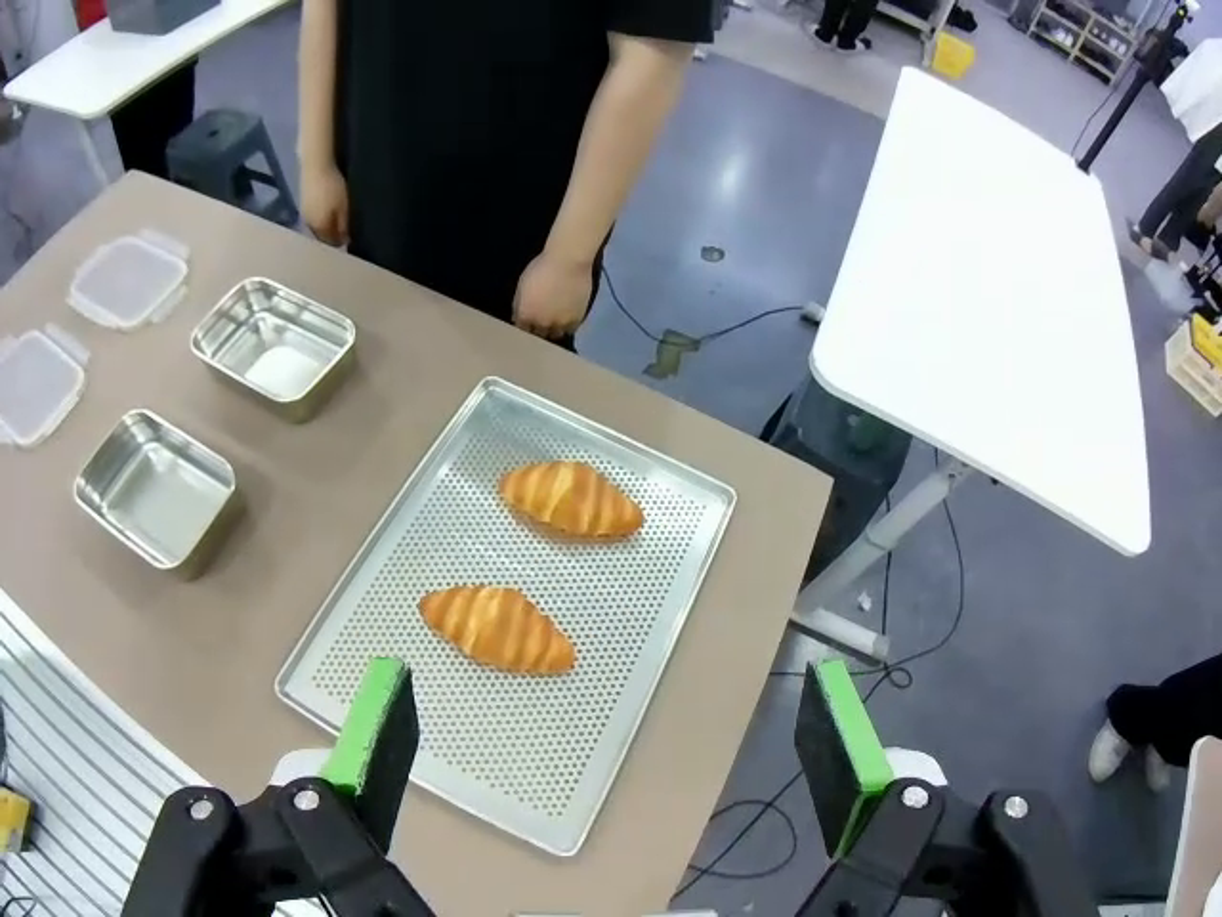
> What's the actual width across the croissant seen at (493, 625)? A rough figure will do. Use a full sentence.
For the croissant seen at (493, 625), the width is 0.07 metres.
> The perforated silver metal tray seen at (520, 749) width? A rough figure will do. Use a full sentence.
The width of the perforated silver metal tray seen at (520, 749) is 0.31 metres.
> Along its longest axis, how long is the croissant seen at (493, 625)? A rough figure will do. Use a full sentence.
The true length of the croissant seen at (493, 625), not its pixel size, is 0.12 metres.
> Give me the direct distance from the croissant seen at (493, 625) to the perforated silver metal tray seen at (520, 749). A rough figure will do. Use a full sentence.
The croissant seen at (493, 625) and the perforated silver metal tray seen at (520, 749) are 0.11 metres apart.
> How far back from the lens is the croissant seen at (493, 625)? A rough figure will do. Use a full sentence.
The range from the camera to the croissant seen at (493, 625) is 0.58 metres.
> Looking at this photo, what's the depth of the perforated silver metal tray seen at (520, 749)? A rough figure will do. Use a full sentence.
Along the camera's viewing axis, the perforated silver metal tray seen at (520, 749) is 0.58 metres out.
